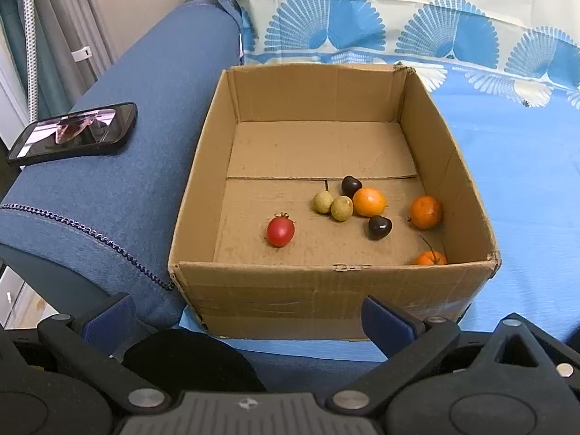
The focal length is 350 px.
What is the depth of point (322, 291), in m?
0.277
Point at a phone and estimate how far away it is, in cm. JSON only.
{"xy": [92, 131], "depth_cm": 34.4}
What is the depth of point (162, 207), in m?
0.360
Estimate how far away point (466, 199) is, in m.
0.303
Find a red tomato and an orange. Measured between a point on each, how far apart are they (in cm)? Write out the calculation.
Red tomato: at (279, 232), depth ≈ 38.3 cm
Orange: at (368, 200), depth ≈ 39.2 cm
Gap across the image ≈ 11.1 cm
Depth gap = 39.2 - 38.3 = 0.9 cm
Total distance = √(gap across the image² + depth gap²) = √(11.1² + 0.9²) = 11.1 cm
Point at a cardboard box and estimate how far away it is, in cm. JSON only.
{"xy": [282, 128], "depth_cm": 53.6}
